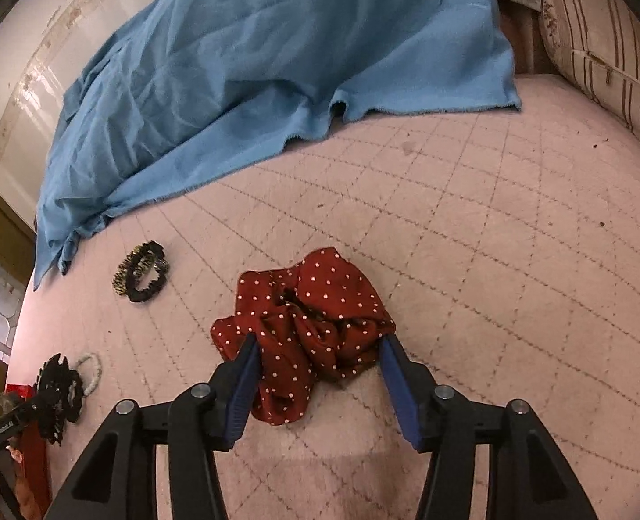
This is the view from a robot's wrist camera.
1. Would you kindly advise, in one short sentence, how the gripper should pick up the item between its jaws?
Close the jaws gently around its bunched middle and lift it straight up, as it is soft and will squash.
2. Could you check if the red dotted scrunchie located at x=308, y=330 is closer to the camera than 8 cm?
nope
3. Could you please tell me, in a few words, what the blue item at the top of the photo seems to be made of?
Soft woven fabric
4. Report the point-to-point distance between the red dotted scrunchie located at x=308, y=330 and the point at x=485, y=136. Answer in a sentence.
The direct distance between the red dotted scrunchie located at x=308, y=330 and the point at x=485, y=136 works out to 21.6 cm.
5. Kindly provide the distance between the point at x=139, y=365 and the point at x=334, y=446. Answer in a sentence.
distance from the point at x=139, y=365 to the point at x=334, y=446 is roughly 16.1 cm
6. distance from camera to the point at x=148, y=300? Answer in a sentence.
The camera sees the point at x=148, y=300 at a depth of 20.2 cm.
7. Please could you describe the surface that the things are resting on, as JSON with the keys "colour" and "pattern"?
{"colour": "pale pink", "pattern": "stitched diamond quilting"}
